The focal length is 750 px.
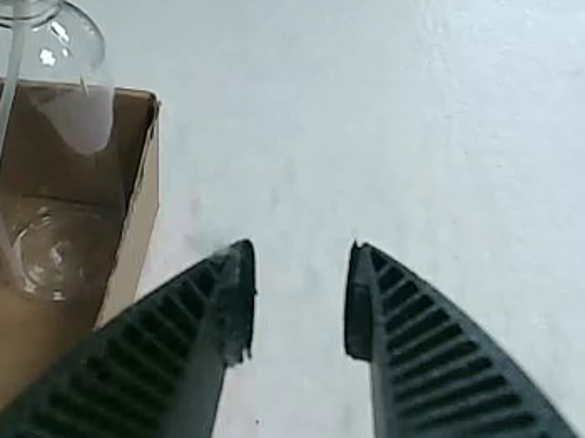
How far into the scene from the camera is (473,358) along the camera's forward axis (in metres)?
0.10

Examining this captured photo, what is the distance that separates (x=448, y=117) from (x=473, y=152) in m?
0.03

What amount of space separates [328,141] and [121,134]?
12.5 centimetres

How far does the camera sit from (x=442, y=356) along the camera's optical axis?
10.3 cm

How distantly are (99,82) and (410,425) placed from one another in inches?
7.34

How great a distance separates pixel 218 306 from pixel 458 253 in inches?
9.34

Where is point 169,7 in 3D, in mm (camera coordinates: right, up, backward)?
(-79, 135, -474)

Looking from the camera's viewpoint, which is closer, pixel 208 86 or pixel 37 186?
pixel 37 186

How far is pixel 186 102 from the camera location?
1.337 feet

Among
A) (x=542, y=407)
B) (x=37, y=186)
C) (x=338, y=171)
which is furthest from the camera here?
(x=338, y=171)

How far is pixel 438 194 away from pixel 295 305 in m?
0.10

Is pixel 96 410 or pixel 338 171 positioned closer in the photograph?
pixel 96 410

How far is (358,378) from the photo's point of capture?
30.4 cm

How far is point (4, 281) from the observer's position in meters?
0.32

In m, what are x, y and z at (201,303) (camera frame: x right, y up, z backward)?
(-0.015, -0.014, -0.123)

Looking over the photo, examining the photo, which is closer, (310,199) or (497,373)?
(497,373)

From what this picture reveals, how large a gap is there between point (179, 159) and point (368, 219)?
9.9cm

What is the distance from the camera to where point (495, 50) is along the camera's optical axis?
1.565ft

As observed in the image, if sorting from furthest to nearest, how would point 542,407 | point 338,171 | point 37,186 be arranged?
point 338,171 → point 37,186 → point 542,407

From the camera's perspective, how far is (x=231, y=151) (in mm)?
382

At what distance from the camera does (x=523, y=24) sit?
0.51 m

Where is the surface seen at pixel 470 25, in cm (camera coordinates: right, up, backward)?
(11.9, 12.9, -49.5)

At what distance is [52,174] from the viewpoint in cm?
26.4
